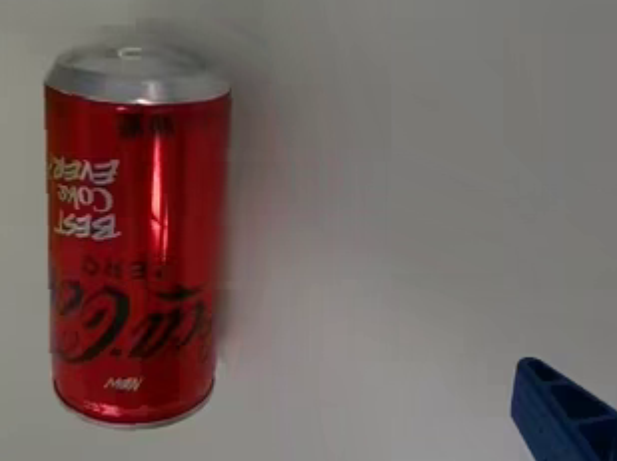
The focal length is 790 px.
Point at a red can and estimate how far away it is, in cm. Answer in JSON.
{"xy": [136, 164], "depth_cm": 20.1}
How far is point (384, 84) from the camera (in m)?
0.21
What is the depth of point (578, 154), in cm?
18.9
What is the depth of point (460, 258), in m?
0.21
